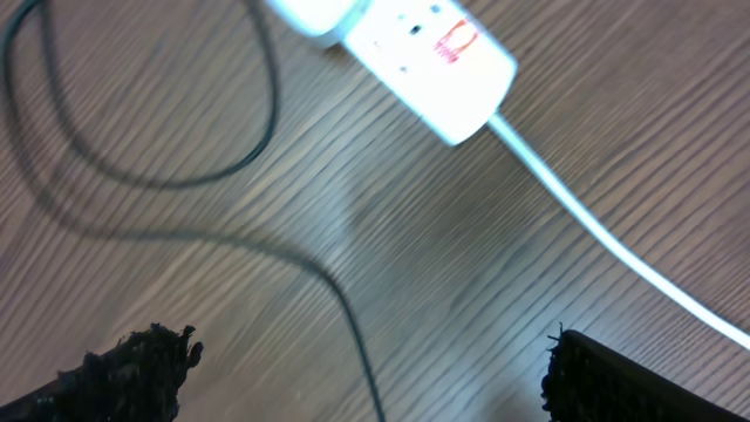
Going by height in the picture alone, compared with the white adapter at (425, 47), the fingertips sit lower.
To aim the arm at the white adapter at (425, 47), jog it 0.032 metres right and 0.065 metres up.
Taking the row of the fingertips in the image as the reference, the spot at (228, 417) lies below it.
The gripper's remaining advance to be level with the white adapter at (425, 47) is 0.183 metres.
